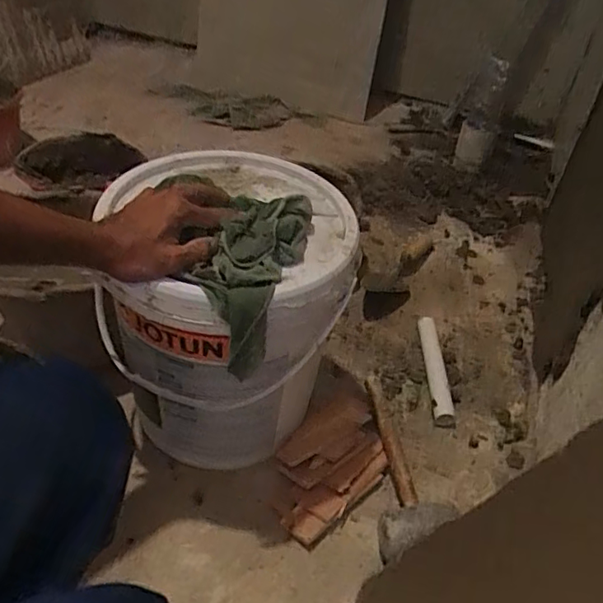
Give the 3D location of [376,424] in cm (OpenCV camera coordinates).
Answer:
(11.4, 18.9, 85.4)

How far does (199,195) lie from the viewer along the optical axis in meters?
0.647

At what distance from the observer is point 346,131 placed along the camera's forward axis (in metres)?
1.921

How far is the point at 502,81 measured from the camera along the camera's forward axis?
1575 mm

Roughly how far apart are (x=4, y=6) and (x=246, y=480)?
213.6 cm

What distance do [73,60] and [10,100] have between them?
753 millimetres

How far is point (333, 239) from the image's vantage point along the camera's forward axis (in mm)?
678

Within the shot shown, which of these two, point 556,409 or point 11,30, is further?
point 11,30

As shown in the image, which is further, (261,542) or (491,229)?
(491,229)

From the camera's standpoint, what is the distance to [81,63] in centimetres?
231.2

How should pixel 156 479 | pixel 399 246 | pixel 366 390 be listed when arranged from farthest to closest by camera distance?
pixel 399 246 → pixel 366 390 → pixel 156 479

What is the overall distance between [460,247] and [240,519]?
837 millimetres

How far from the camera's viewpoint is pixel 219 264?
0.570m

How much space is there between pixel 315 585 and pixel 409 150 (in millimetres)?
1431

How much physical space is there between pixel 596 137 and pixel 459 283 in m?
0.430

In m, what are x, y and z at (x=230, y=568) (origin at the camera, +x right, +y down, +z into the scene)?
(-0.088, 0.332, 0.692)

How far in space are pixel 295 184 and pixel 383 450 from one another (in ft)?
1.328

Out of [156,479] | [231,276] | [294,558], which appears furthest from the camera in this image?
[156,479]

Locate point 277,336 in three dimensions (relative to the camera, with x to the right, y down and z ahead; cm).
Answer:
(-2.6, 3.8, 59.9)

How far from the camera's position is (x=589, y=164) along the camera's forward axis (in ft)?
4.196

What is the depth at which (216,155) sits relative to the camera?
756 mm

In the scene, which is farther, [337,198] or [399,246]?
[399,246]

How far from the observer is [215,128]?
189.9 centimetres
